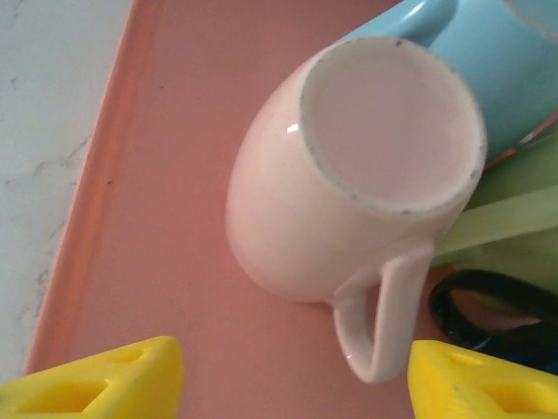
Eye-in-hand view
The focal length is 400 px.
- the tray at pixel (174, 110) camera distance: 8 inches
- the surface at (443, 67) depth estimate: 4 inches
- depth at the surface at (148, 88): 8 inches
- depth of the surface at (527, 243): 6 inches
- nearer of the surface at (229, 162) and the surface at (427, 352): the surface at (427, 352)
